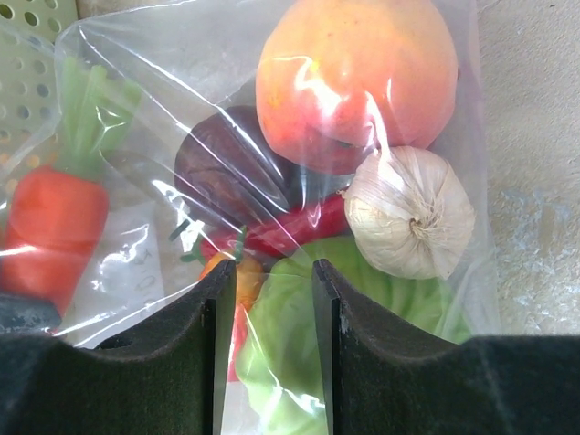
Q: Reading the scene left to right like a line of text, which comes first, the red chili @ (311, 223) or the carrot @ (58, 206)?
A) the carrot
B) the red chili
A: A
Q: For someone facing the camera, would it be right to tell them the carrot is on their left compared to the red chili @ (311, 223)?
A) yes
B) no
A: B
